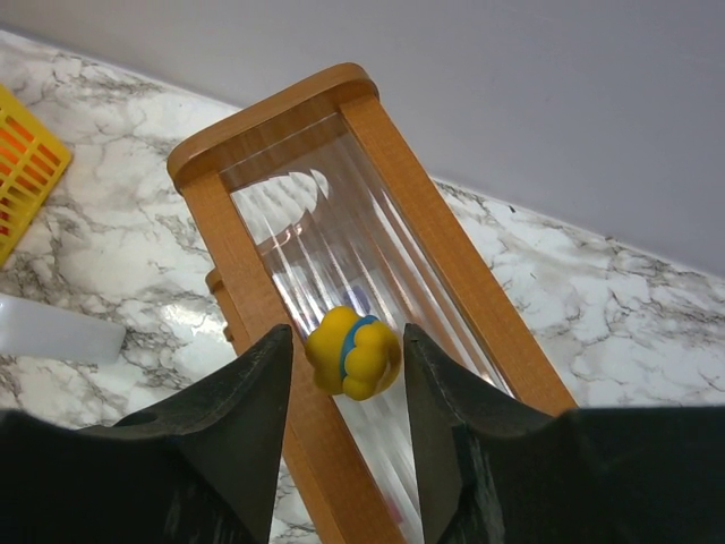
If I'm looking through this camera, how far away is the spot at x=642, y=23 (cm)?
=> 26.7 cm
What's the depth of the spot at x=221, y=339 in this frame (cm)?
=> 49.2 cm
Can you measure the spot at x=216, y=311 to the spot at x=485, y=52 (cm)?
=> 37.2 cm
Give me the depth of the spot at x=407, y=128. [cm]
=> 47.0 cm
Depth reading at the spot at x=485, y=52 (cm)?
=> 33.7 cm
From the camera, how far is the spot at x=211, y=261 (cm)?
=> 51.7 cm
Determine whether the spot at x=647, y=202 is positioned at a distance of less than 30 cm from the camera. Return a boolean.
=> false
Compute the norm of the vector from the spot at x=221, y=339 to the spot at x=211, y=261. [cm]
=> 9.3 cm
